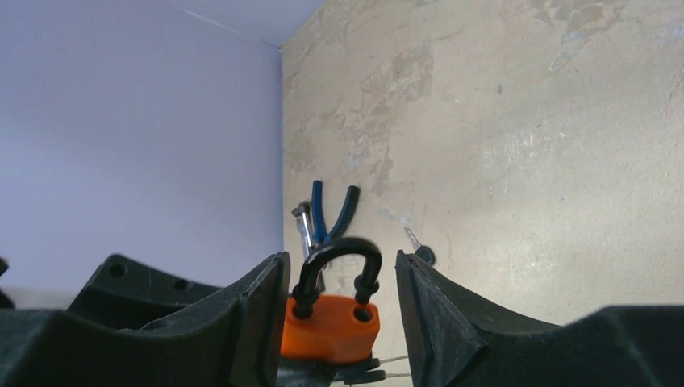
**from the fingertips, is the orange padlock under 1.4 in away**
yep

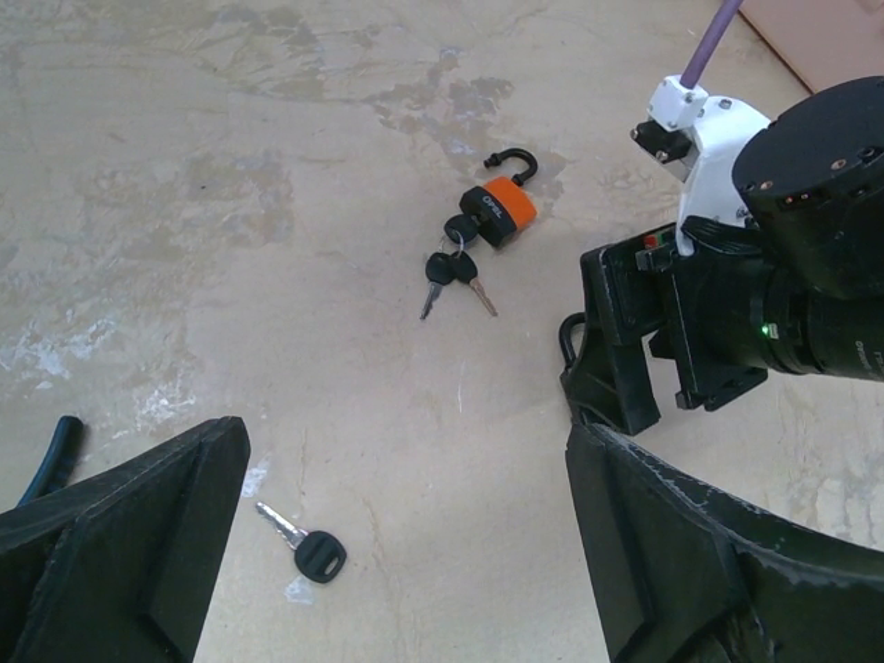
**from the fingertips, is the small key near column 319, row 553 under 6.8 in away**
nope

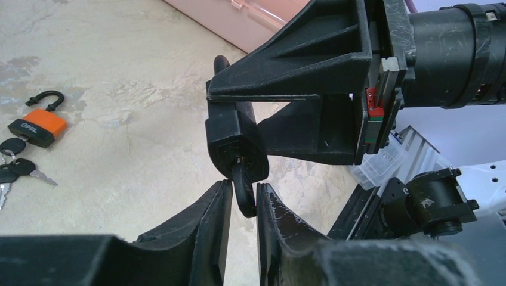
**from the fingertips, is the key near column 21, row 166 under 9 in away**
nope

